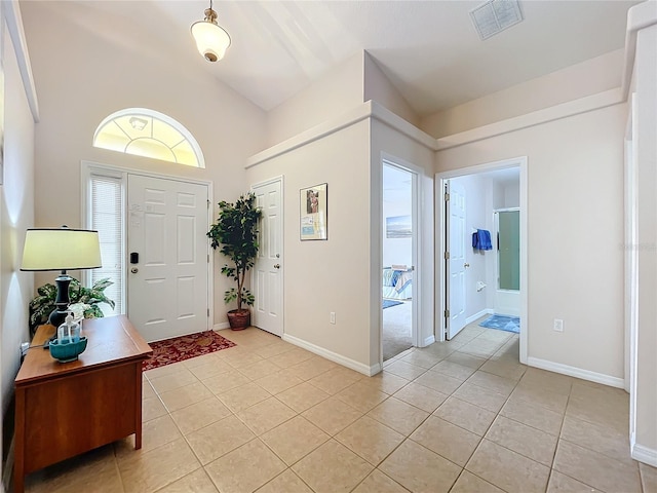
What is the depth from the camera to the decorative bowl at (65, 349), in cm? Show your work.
Edge pixels: (48, 349), (86, 345)
Physical size across the line of sight ≈ 20.2 cm
Apparent size = √((86 − 48)² + (349 − 345)²) = 38 px
Focal length ≈ 290 px
Distance = focal length × physical size ÷ apparent size = 290 × 20.2 ÷ 38 = 154.2 cm
